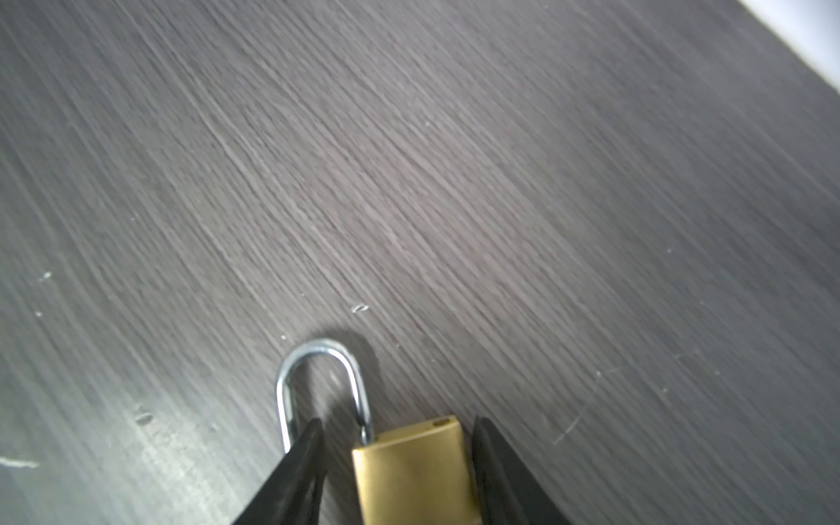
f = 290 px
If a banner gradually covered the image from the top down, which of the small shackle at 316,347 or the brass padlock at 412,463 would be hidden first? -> The small shackle.
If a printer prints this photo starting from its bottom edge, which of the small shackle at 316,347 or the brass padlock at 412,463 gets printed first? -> The brass padlock.
